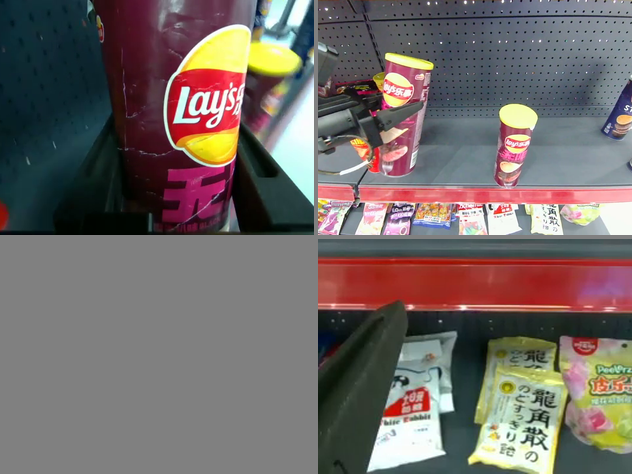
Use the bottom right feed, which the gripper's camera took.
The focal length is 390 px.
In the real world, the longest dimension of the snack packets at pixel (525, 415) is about 181 millimeters.
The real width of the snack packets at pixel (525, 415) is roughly 121 millimeters.
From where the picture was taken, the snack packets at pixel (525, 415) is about 673 millimeters away.
